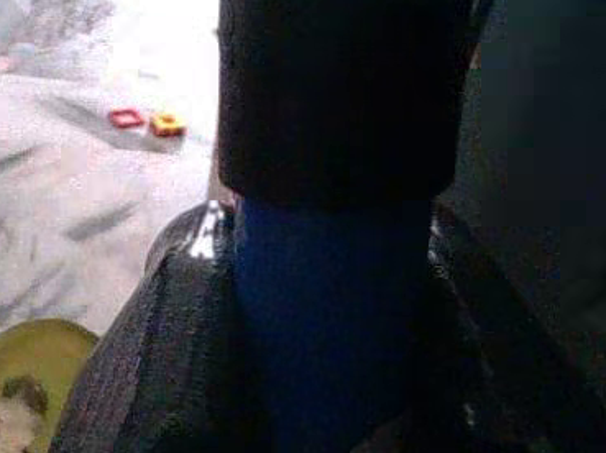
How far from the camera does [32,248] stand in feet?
3.727

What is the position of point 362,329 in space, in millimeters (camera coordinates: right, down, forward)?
(6, 10, 66)

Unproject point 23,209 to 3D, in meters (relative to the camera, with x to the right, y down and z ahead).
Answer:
(-0.517, -0.031, 1.202)

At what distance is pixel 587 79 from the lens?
34.0cm

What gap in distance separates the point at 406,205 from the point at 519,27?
0.319 metres

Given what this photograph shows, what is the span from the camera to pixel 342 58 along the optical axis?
57 mm

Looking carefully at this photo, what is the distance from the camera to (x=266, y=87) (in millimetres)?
59

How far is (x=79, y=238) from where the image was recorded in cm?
117.8

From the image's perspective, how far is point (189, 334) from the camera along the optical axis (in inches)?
2.45

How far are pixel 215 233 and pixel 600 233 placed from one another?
0.337 metres

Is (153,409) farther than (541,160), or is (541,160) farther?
(541,160)

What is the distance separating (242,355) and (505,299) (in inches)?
1.07

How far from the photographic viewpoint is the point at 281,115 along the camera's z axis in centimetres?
5.9

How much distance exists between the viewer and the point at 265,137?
60 millimetres

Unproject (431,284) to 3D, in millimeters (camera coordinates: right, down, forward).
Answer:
(13, 6, 73)

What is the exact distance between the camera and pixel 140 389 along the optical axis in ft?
0.192

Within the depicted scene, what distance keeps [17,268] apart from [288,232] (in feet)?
3.736

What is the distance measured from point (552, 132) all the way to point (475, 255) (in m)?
0.312

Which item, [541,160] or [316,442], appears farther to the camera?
[541,160]

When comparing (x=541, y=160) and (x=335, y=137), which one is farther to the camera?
(x=541, y=160)

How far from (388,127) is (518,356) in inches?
0.97
